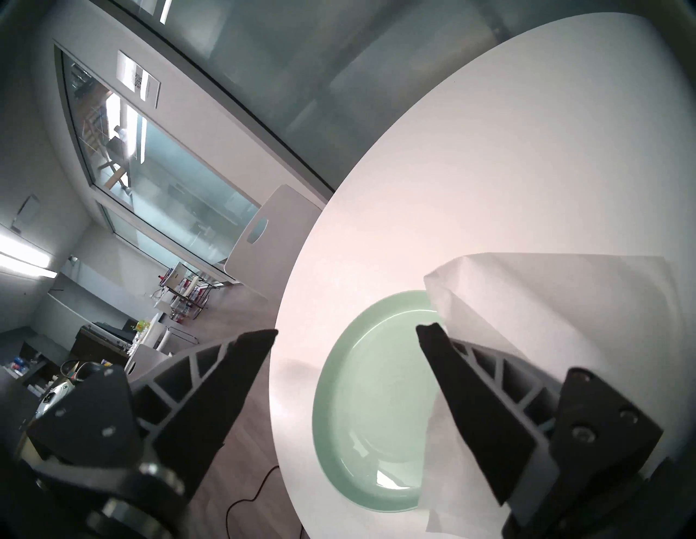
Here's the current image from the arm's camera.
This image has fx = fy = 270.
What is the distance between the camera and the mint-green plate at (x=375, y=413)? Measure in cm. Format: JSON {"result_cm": 23.6}
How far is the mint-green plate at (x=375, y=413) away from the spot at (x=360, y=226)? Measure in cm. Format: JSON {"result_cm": 32.6}
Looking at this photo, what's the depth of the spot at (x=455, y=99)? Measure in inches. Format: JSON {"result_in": 20.1}
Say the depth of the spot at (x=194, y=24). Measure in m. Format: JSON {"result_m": 0.792}
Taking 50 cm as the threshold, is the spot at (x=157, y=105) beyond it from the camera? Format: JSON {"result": true}
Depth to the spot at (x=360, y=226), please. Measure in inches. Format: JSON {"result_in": 19.1}
